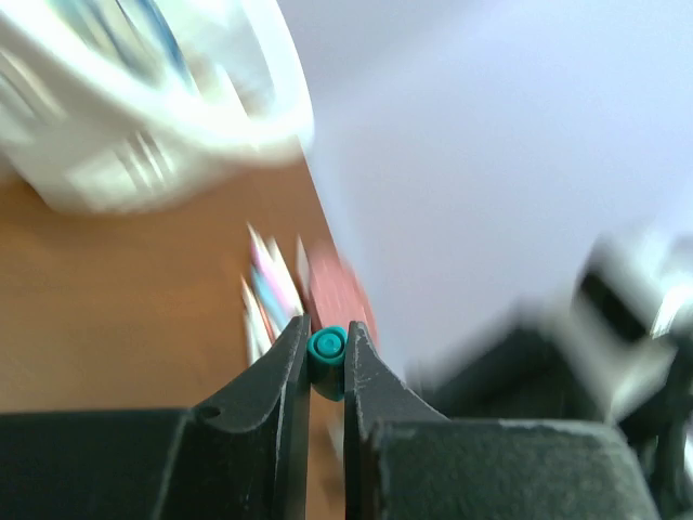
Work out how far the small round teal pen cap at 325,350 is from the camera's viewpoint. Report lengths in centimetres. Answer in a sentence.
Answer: In this image, the depth of the small round teal pen cap at 325,350 is roughly 12.3 cm.
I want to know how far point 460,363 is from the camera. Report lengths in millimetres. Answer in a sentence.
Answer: Point 460,363 lies at roughly 209 mm from the camera.
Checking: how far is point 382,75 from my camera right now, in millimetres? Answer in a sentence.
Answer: From where the picture was taken, point 382,75 is about 828 mm away.
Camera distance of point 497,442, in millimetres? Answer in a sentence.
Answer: The depth of point 497,442 is 32 mm.
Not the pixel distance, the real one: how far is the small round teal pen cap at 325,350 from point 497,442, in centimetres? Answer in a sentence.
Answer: The Euclidean distance from the small round teal pen cap at 325,350 to point 497,442 measures 9.4 cm.
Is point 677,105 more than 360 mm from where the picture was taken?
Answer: Yep
